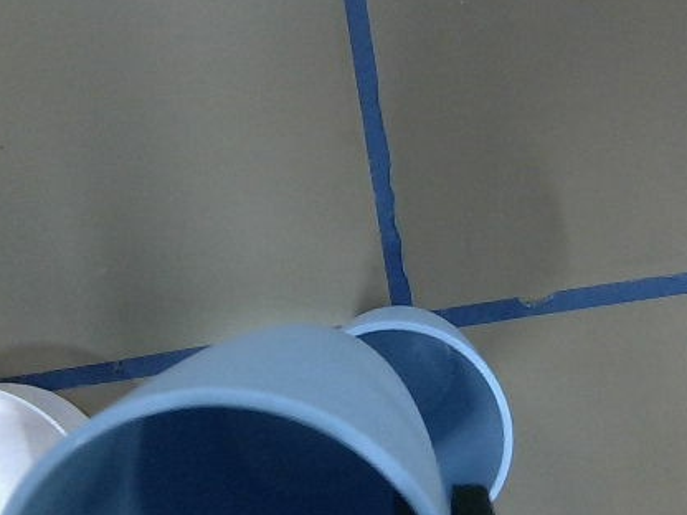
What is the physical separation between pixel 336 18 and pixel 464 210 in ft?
0.345

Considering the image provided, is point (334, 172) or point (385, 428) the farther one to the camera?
point (334, 172)

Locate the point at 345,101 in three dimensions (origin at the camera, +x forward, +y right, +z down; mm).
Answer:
(353, 1, -72)

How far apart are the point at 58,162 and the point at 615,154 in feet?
0.847

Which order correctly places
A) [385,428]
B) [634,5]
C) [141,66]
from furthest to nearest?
[141,66] > [634,5] > [385,428]

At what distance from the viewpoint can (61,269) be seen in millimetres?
373

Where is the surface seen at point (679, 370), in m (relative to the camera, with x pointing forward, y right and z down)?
(0.348, 0.155, 0.052)

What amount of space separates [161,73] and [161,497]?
0.225 meters

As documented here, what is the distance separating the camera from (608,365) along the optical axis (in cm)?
35.1

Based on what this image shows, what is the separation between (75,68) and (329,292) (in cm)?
15.8

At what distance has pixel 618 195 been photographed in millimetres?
344

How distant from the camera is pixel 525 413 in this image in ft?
1.171

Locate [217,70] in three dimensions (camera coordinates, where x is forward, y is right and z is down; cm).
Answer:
(35.8, -5.8, -8.6)

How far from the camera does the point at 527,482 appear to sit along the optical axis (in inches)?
14.16

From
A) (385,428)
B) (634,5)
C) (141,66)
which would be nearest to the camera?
(385,428)

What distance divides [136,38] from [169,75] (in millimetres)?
22

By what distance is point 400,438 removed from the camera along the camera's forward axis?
14.6 centimetres

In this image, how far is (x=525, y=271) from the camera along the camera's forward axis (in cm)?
35.1

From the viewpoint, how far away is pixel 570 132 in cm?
34.4

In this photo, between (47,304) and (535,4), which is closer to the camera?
(535,4)

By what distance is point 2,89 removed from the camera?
1.210 ft

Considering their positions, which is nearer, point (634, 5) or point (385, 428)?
point (385, 428)

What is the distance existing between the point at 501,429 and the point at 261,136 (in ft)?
0.577
